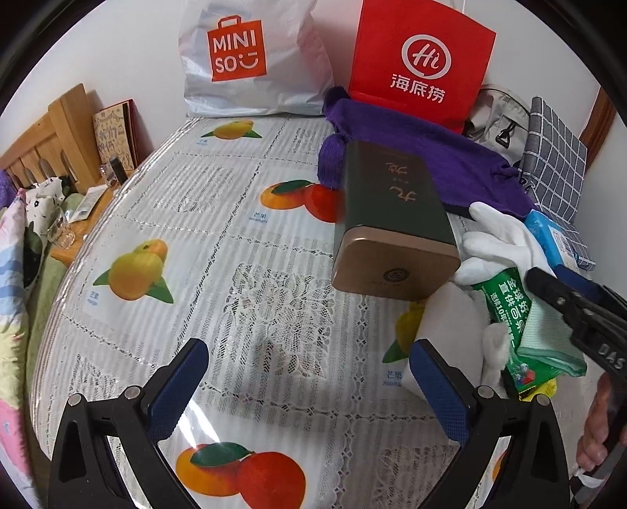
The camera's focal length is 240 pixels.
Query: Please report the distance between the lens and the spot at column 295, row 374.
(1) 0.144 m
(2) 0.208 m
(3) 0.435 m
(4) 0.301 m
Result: 1
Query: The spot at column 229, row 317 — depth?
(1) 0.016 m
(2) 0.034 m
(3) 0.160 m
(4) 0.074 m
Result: 3
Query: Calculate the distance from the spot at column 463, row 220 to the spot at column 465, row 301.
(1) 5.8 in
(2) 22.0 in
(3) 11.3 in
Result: 1
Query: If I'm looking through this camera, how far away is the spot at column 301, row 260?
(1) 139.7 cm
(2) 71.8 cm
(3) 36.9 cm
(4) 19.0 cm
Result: 4
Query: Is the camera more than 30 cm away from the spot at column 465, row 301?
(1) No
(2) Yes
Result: 1
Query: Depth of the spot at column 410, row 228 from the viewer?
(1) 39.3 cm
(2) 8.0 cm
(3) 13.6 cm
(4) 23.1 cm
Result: 3
